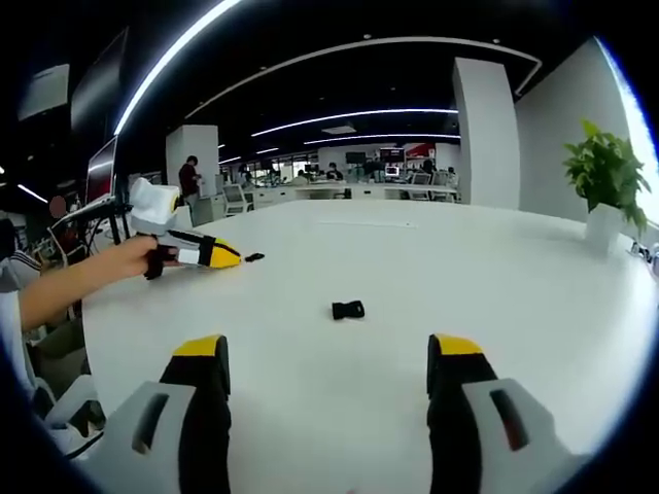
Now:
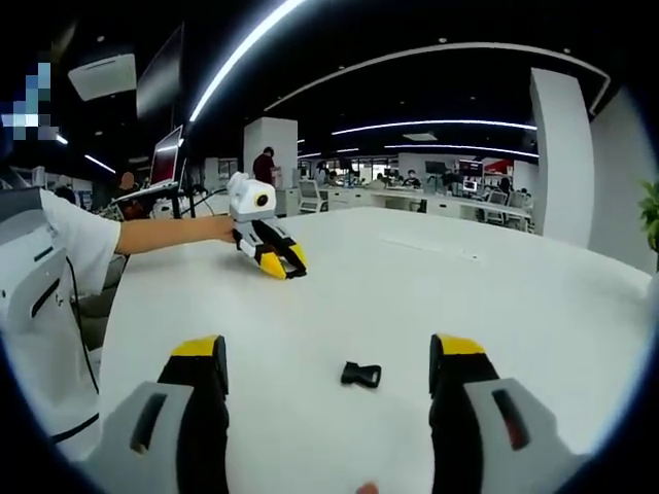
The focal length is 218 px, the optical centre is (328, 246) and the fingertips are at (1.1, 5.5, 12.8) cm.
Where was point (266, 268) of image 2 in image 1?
[220, 262]
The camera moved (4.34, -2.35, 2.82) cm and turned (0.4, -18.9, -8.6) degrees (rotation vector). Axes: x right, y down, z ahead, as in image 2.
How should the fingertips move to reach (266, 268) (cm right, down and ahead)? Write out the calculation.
In image 1: (220, 262)
Lens distortion: too large to triangulate
Estimated depth ≈ 33.0 cm
Right of the camera ≈ -9.8 cm
Down from the camera ≈ 3.4 cm
Offset = (right, down, depth) - fingertips = (-9.8, 3.4, 33.0) - (1.1, 5.5, 12.8) = (-10.9, -2.1, 20.2) cm
Is that point where the fingertips would close? no
